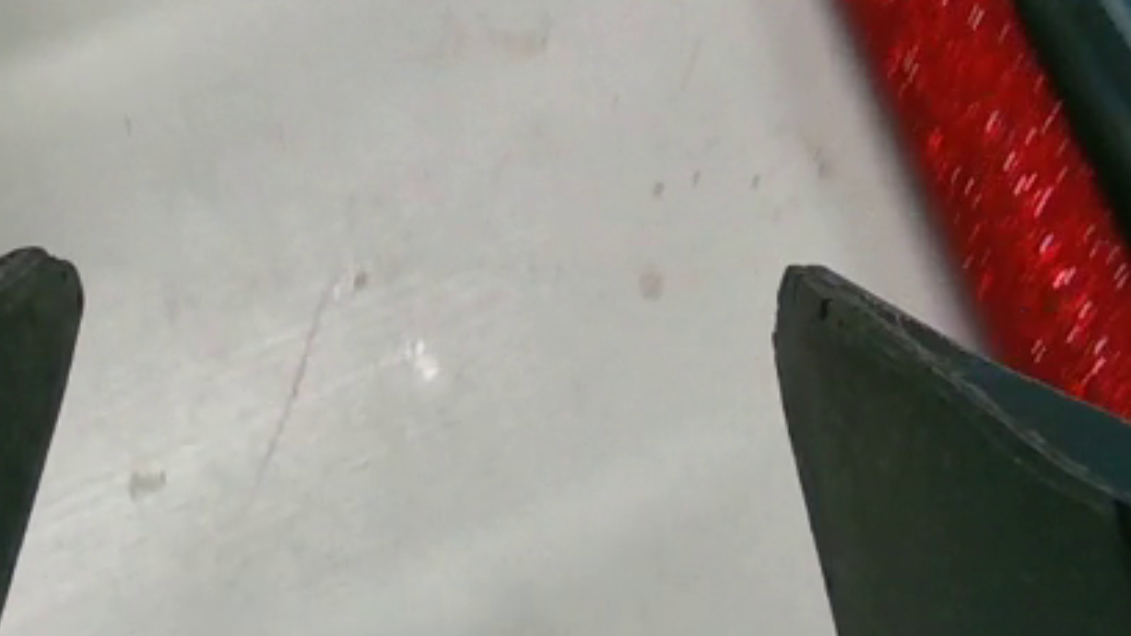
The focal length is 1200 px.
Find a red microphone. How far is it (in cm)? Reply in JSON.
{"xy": [1066, 308], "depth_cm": 28.9}
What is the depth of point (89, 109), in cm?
31.8
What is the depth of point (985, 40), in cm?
31.1
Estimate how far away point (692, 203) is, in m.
0.326
